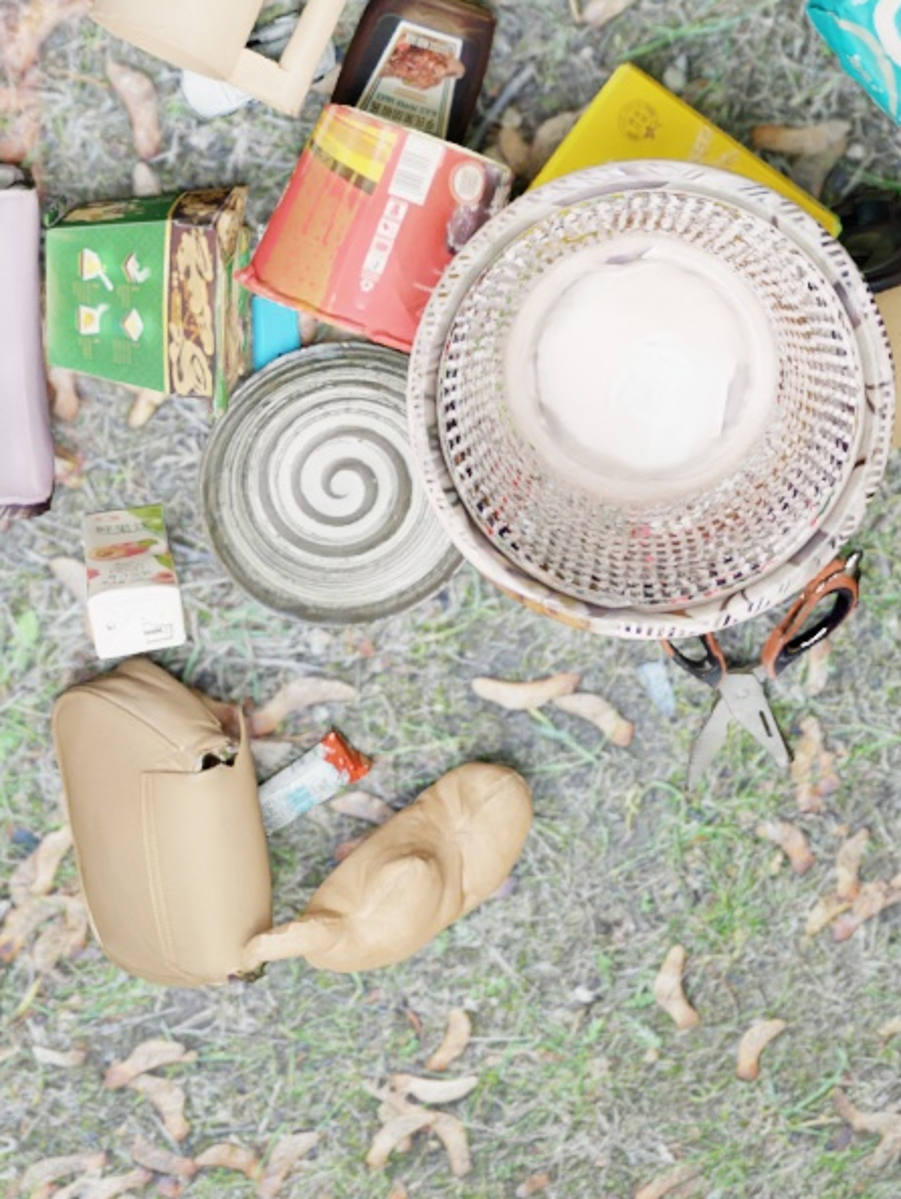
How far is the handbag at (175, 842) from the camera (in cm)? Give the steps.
Opposite edges: (135, 657), (196, 986)
True span ≈ 20.9 cm
Span in pixels = √((196 − 135)² + (986 − 657)²) = 335 px
Focal length ≈ 1850 px
Distance from the camera = focal length × true span ÷ span in pixels = 1850 × 20.9 ÷ 335 = 115.4 cm
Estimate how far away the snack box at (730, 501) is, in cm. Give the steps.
Opposite edges: (730, 370), (730, 596)
True span ≈ 14.3 cm
Span in pixels = 596 − 370 = 226 px
Distance from the camera = focal length × true span ÷ span in pixels = 1850 × 14.3 ÷ 226 = 117.1 cm
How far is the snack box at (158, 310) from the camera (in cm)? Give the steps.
Opposite edges: (215, 186), (217, 407)
True span ≈ 12.6 cm
Span in pixels = √((217 − 215)² + (407 − 186)²) = 221 px
Distance from the camera = focal length × true span ÷ span in pixels = 1850 × 12.6 ÷ 221 = 105.5 cm
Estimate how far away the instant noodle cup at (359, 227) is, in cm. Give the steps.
Opposite edges: (428, 134), (332, 324)
True span ≈ 11.5 cm
Span in pixels = √((428 − 332)² + (324 − 134)²) = 213 px
Distance from the camera = focal length × true span ÷ span in pixels = 1850 × 11.5 ÷ 213 = 99.9 cm
